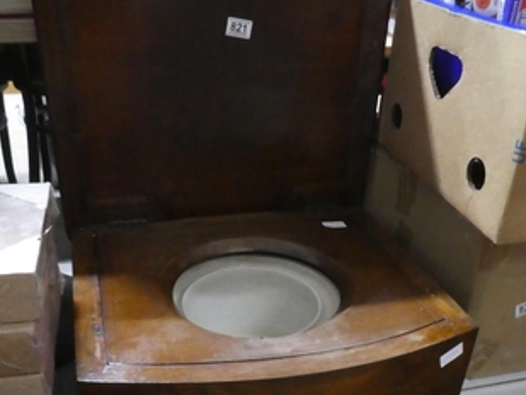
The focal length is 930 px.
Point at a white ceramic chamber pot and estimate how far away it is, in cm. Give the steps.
Pixel: (256, 297)
Opposite edges: (174, 293), (339, 298)
Size in the image = sqrt((339 - 174)**2 + (298 - 293)**2) = 165 px
Actual size ~ 22.2 cm
Distance from the camera = focal length * actual size / size in the image = 930 * 22.2 / 165 = 125.1 cm
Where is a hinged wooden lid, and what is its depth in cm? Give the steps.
Pixel: (210, 60)
Opposite edges: (46, 77), (383, 43)
Size in the image = sqrt((383 - 46)**2 + (77 - 43)**2) = 339 px
Actual size ~ 44.6 cm
Distance from the camera = focal length * actual size / size in the image = 930 * 44.6 / 339 = 122.4 cm
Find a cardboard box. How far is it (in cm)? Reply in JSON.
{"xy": [480, 118], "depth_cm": 109.6}
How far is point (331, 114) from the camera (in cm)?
130.9
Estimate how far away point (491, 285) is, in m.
1.199
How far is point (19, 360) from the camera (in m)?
1.033
